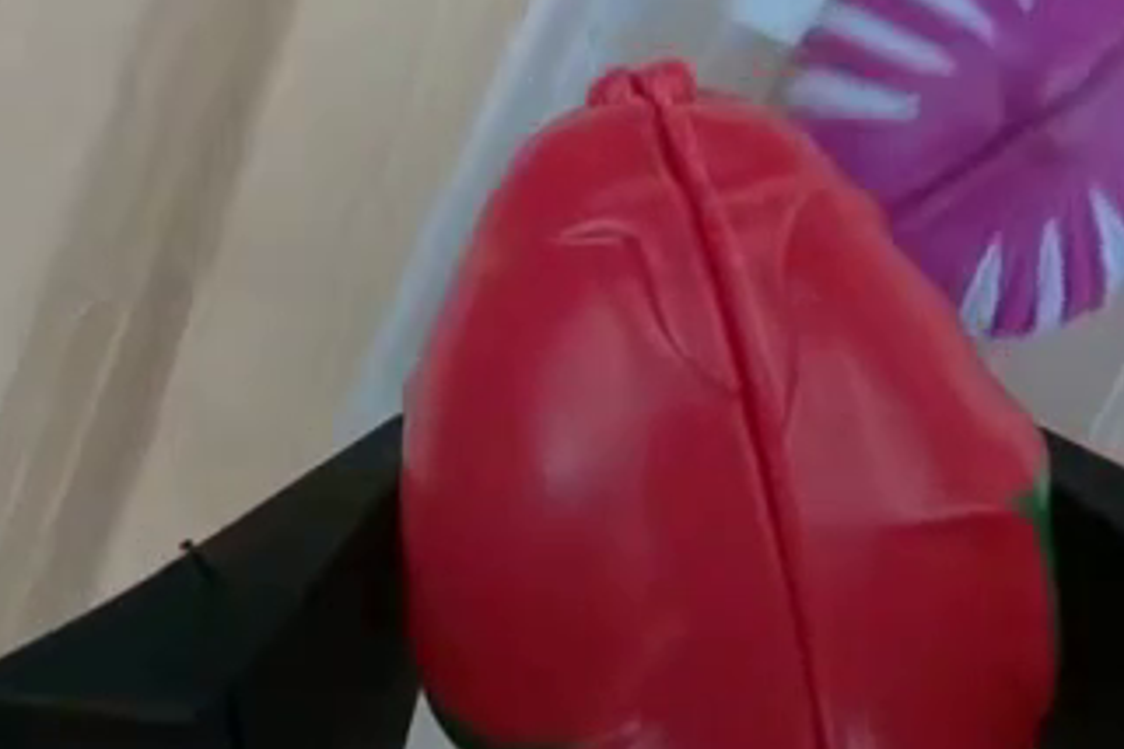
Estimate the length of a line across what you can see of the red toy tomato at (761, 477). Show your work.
Real size ≈ 4.5 cm
Opposite edges: (404, 477), (1041, 477)
Size in the image = 1041 - 404 = 637 px
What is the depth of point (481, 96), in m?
0.179
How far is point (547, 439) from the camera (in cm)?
7.4
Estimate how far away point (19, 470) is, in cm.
18.2
